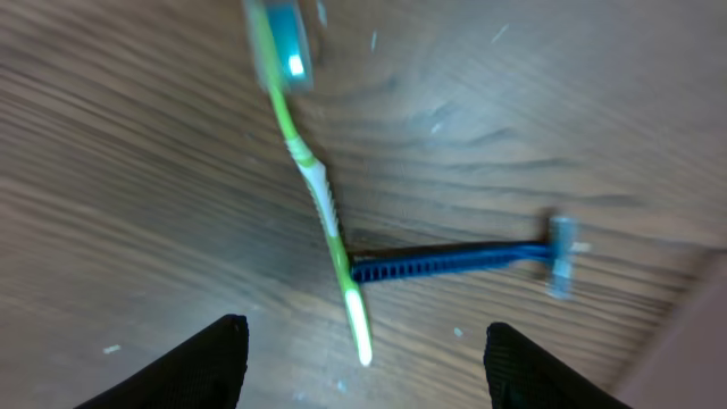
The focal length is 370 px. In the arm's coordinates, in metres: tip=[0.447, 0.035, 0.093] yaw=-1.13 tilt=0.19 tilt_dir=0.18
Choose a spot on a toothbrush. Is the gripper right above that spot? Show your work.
Toothbrush: pixel (320, 199)
Where the gripper would land: (354, 219)
Gap right in the image ≈ -0.016 m
Gap up in the image ≈ 0.012 m
Image right, in the arm's axes = (cos(yaw), sin(yaw)) = (cos(-1.13), sin(-1.13)) = (0.427, -0.904)
Image up, in the arm's axes = (-sin(yaw), cos(yaw)) = (0.904, 0.427)
Move = gap right * image right + gap up * image up = -0.016 * (0.427, -0.904) + 0.012 * (0.904, 0.427) = (0.004, 0.020) m
Goal = tip + move = (0.447, 0.035) + (0.004, 0.020) = (0.451, 0.055) m
Distance to move = sqrt(0.004^2 + 0.020^2) = 0.02040 m
Lined up (within 0.02 m)? 0.02040 >= 0.02, so no
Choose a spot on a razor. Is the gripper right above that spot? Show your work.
Razor: pixel (456, 261)
Where the gripper would land: (354, 219)
Gap right in the image ≈ 0.052 m
Gap up in the image ≈ -0.020 m
Image right, in the arm's axes = (cos(yaw), sin(yaw)) = (cos(-1.13), sin(-1.13)) = (0.427, -0.904)
Image up, in the arm's axes = (-sin(yaw), cos(yaw)) = (0.904, 0.427)
Move = gap right * image right + gap up * image up = 0.052 * (0.427, -0.904) + (-0.020) * (0.904, 0.427) = (0.004, -0.056) m
Goal = tip + move = (0.447, 0.035) + (0.004, -0.056) = (0.451, -0.021) m
Distance to move = sqrt(0.004^2 + (-0.056)^2) = 0.056 m
Lined up (within 0.02 m)? 0.056 >= 0.02, so no
